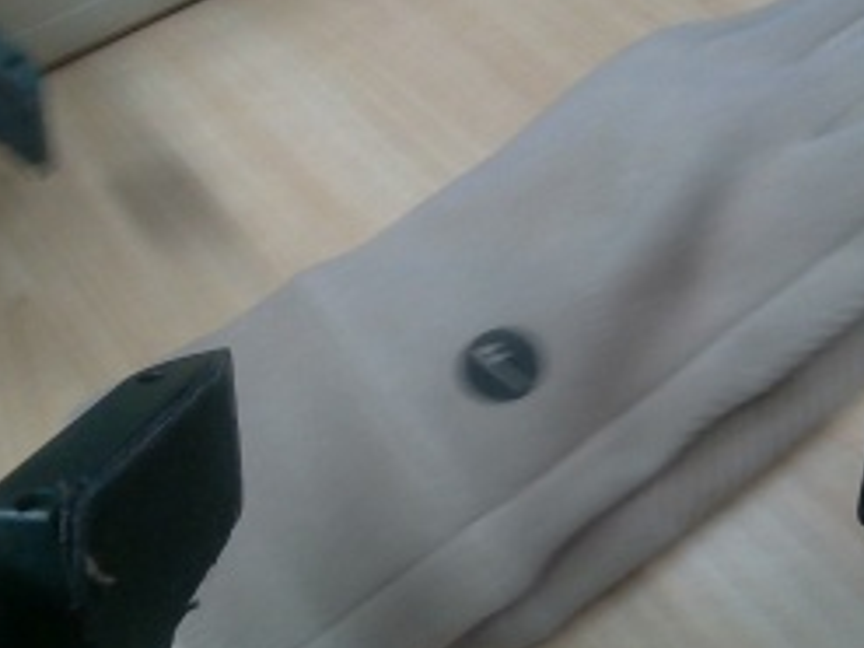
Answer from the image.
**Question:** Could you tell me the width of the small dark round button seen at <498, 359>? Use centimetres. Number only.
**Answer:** 1.3

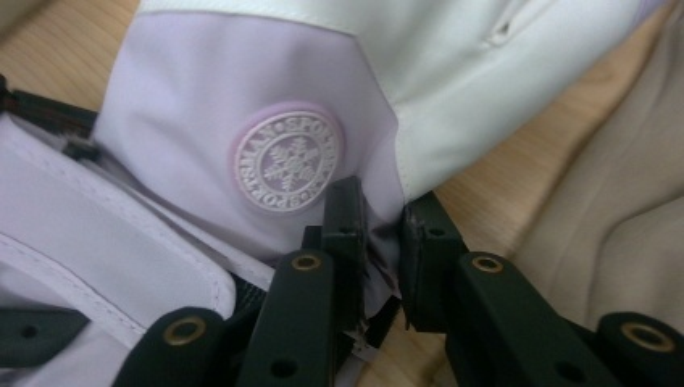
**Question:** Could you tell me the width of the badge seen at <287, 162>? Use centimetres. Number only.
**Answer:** 2.8

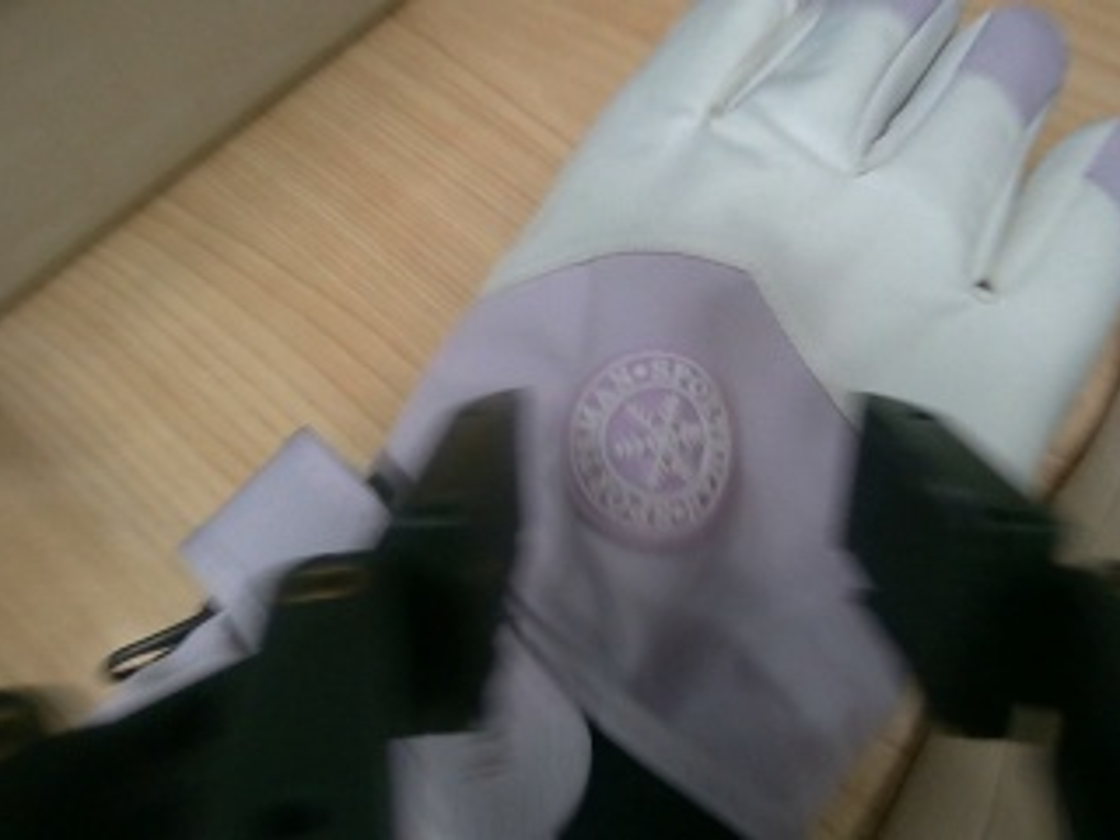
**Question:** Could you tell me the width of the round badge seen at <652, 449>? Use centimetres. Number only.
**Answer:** 2.0

